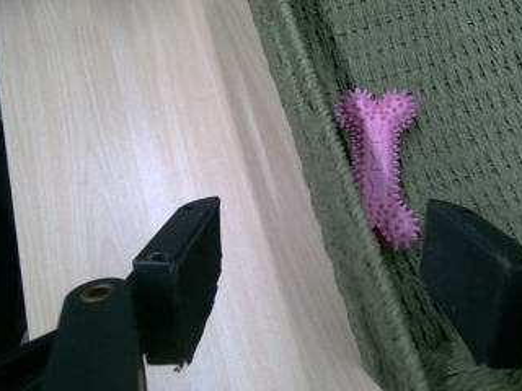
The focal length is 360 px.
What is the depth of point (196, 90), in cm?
30.5
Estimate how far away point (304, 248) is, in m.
0.264
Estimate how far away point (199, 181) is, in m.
0.283
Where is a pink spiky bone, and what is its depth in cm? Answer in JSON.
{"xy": [379, 166], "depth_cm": 24.1}
